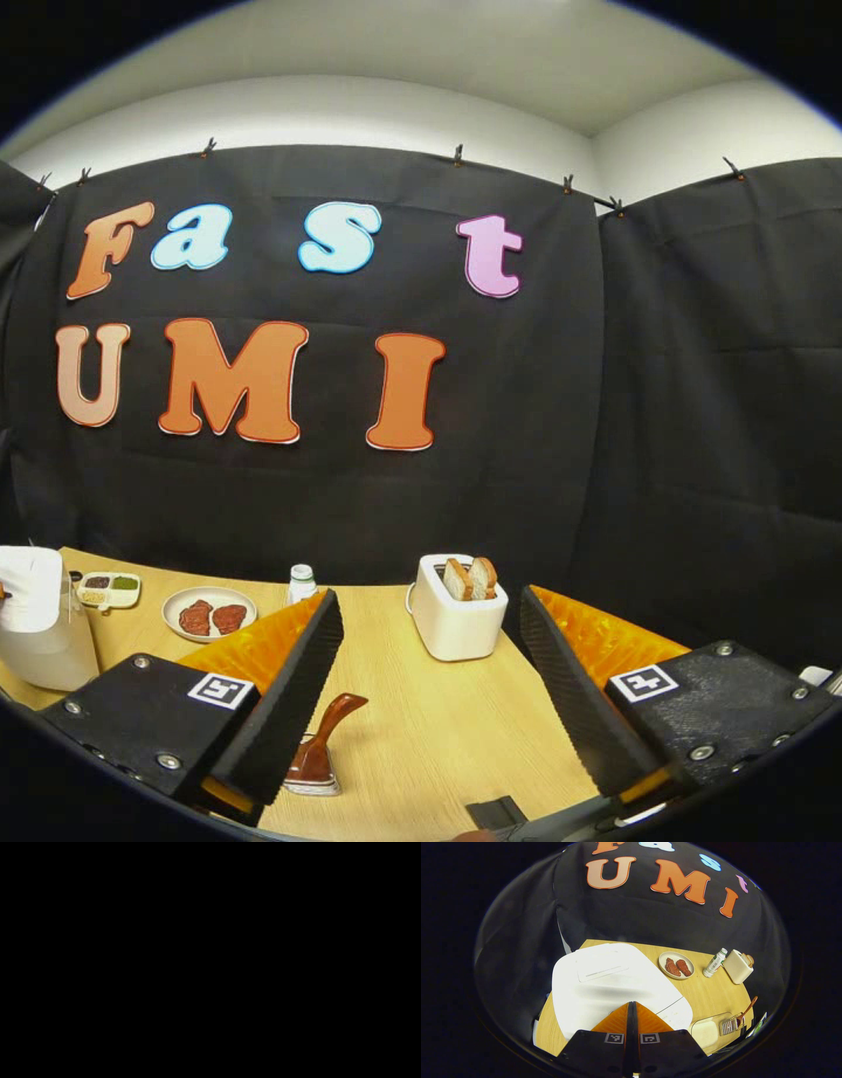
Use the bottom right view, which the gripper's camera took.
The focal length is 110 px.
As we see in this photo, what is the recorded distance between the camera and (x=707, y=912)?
0.47 m

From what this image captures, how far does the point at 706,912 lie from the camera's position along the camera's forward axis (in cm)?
46.6

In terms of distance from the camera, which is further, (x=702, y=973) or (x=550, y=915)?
(x=550, y=915)

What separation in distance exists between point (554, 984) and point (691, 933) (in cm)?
76.1

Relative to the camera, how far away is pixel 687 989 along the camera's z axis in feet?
1.18

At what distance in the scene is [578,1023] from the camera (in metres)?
0.13

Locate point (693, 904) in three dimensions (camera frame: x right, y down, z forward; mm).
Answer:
(376, -396, 465)

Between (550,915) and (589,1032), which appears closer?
(589,1032)

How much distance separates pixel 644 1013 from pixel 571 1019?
5.06 inches

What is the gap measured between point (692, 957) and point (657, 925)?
0.31 meters

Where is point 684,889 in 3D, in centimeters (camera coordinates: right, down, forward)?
(30.9, -48.3, 41.3)

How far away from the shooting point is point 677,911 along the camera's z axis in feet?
1.73

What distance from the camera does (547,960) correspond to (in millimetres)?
735

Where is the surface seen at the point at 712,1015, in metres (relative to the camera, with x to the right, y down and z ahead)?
(0.313, 0.237, 0.266)

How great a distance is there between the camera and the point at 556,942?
2.691ft

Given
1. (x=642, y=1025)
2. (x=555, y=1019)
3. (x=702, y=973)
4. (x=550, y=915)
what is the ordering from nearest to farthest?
(x=642, y=1025) → (x=555, y=1019) → (x=702, y=973) → (x=550, y=915)

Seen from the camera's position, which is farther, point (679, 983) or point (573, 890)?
point (573, 890)

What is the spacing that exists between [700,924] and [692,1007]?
566mm

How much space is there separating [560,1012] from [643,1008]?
0.15 metres

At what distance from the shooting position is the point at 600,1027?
0.274ft

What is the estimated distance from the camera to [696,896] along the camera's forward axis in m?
0.42

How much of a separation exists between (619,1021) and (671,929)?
668mm

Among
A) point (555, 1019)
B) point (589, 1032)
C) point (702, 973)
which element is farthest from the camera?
point (702, 973)
